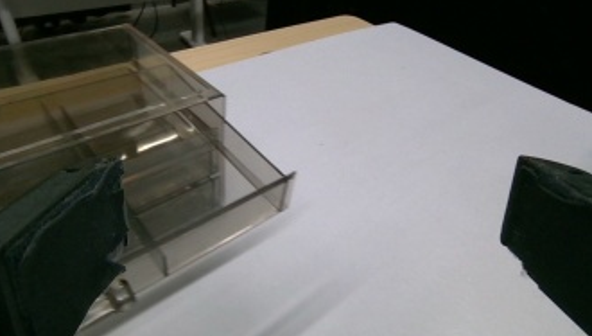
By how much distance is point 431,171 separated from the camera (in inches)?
14.86

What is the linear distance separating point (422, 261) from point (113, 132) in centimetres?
23.0

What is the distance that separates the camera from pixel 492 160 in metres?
0.406

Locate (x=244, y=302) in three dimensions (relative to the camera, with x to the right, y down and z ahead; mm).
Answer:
(-33, 86, 248)

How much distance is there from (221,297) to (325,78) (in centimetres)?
32.2

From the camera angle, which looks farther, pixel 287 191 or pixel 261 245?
pixel 261 245

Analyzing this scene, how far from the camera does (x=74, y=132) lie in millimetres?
195

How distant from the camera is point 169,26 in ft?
6.558

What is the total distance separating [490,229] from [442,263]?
0.221ft

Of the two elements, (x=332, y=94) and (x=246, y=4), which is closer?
(x=332, y=94)

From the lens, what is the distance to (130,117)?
8.27 inches

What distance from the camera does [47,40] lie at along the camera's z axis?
26.7cm

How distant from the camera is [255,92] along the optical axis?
0.442 meters

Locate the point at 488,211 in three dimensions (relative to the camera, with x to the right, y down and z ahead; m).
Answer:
(0.170, 0.038, 0.346)

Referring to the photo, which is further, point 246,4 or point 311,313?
point 246,4

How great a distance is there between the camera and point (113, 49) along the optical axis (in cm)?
29.7

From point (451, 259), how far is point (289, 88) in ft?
0.856
